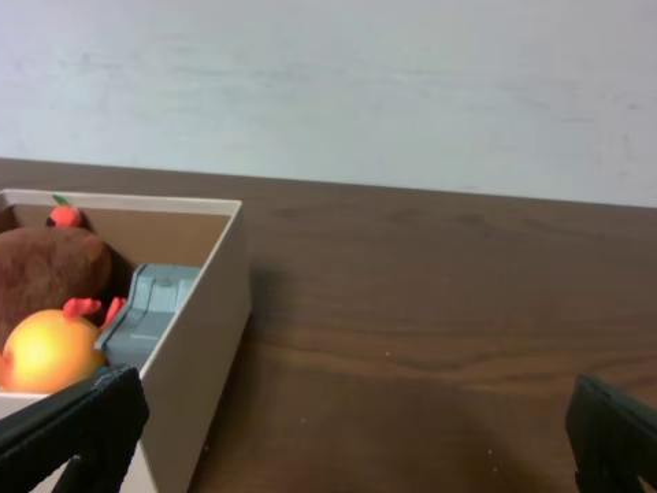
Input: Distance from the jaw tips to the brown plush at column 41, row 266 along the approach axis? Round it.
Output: About 17 cm, forward only.
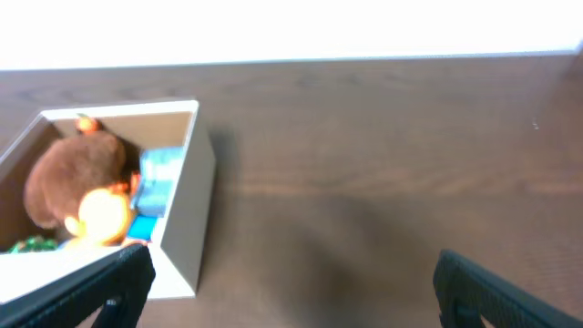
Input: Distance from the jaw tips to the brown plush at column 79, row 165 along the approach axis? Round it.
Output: About 20 cm, forward only.
